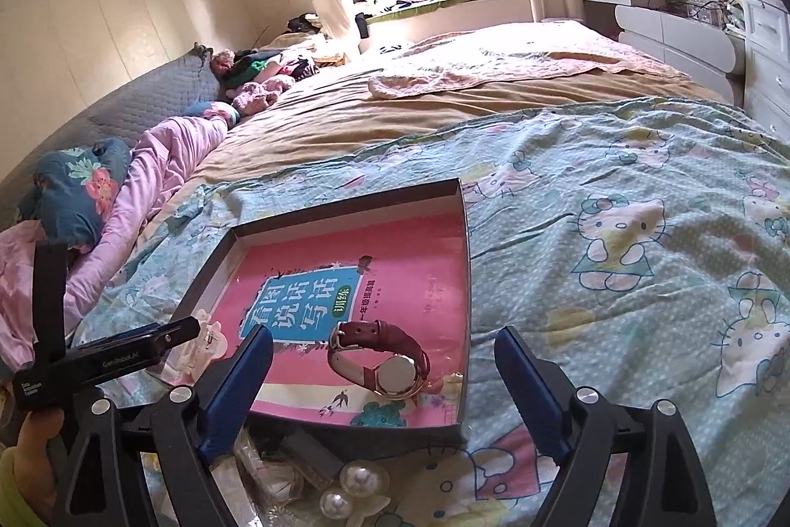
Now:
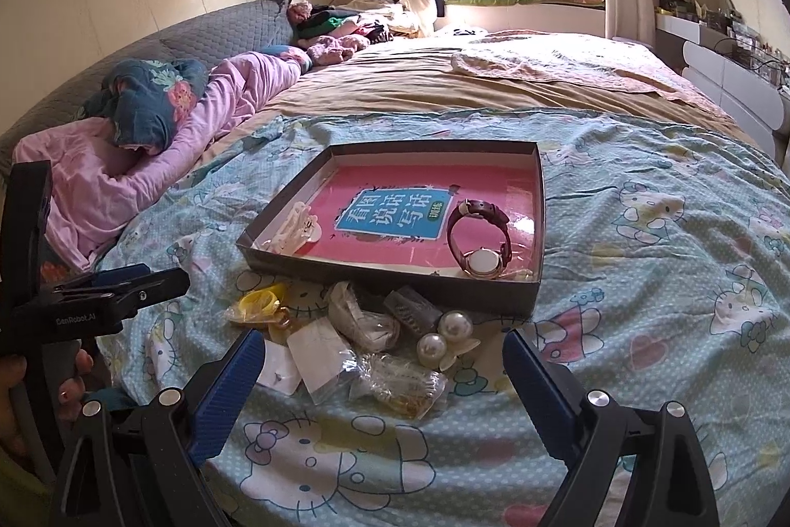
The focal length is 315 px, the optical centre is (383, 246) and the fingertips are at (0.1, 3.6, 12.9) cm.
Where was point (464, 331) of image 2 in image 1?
[370, 488]
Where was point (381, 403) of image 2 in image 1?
out of view
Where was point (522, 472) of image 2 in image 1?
out of view
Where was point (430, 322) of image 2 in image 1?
[330, 475]
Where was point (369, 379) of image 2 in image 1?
out of view
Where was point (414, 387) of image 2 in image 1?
out of view
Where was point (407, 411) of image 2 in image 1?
out of view
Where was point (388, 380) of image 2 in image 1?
out of view
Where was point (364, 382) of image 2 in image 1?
out of view
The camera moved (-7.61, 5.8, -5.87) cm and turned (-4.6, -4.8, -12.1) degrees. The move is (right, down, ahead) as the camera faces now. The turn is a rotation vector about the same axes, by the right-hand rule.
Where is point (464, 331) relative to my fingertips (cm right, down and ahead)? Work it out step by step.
In image 1: (370, 488)
Lens distortion: too large to triangulate
Depth by eye: about 20.1 cm
Right of the camera: about 5.5 cm
Down from the camera: about 5.7 cm
Offset = (right, down, depth) - fingertips = (5.5, 5.7, 20.1) - (0.1, 3.6, 12.9) = (5.4, 2.1, 7.2) cm
Between the fingers? no
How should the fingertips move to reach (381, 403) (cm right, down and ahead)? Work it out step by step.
In image 1: out of view, so can't triangulate
Depth by eye: about 19.1 cm
Right of the camera: about -0.1 cm
Down from the camera: about 10.4 cm
Offset = (right, down, depth) - fingertips = (-0.1, 10.4, 19.1) - (0.1, 3.6, 12.9) = (-0.2, 6.8, 6.2) cm
Between the fingers? no
